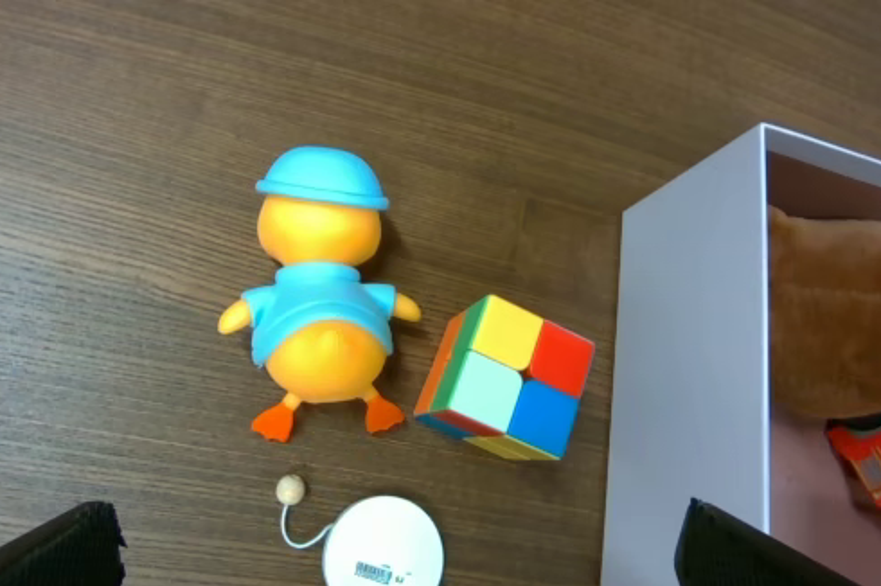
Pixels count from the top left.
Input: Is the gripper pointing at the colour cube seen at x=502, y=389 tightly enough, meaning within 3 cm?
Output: No.
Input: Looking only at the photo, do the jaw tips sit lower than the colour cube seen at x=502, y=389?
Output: Yes.
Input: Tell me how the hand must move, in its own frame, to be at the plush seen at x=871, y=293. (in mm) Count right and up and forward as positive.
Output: (+202, -25, +158)
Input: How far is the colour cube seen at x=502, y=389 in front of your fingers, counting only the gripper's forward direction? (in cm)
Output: 11.7
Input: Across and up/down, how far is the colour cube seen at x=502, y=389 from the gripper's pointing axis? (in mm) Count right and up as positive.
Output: (+39, -47)
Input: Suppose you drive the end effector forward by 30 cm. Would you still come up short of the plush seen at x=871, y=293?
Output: No.
